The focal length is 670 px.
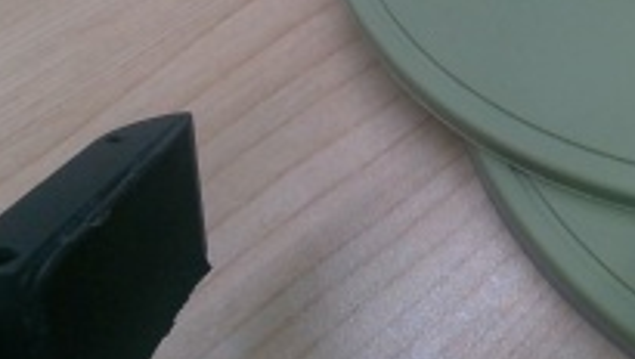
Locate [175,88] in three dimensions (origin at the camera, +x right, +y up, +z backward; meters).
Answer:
(-0.029, 0.019, -0.145)

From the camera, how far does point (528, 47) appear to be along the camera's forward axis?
0.377 ft

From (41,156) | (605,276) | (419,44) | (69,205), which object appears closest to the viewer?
(69,205)

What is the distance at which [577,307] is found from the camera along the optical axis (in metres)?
0.10

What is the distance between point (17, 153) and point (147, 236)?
0.08 meters

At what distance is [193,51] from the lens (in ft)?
0.48

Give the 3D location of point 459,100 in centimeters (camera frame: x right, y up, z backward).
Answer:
(2.5, 1.4, -11.4)

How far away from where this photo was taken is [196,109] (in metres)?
0.14

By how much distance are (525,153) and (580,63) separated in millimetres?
20

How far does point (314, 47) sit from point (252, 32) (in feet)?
0.05

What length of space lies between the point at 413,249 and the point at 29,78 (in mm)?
94

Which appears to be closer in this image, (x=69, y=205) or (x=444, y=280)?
(x=69, y=205)

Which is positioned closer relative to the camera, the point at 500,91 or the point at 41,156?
the point at 500,91

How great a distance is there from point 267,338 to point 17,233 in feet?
0.19

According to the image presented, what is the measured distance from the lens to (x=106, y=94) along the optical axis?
14.8cm

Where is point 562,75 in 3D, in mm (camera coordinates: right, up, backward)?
(42, 18, -111)

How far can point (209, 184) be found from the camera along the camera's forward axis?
0.13 meters

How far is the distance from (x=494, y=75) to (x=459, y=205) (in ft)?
0.08

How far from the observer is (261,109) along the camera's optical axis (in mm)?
137

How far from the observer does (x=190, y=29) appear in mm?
151

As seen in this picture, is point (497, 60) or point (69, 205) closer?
point (69, 205)

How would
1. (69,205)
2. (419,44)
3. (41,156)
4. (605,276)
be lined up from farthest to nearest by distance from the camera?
(41,156)
(419,44)
(605,276)
(69,205)

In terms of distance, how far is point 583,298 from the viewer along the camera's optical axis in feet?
0.33
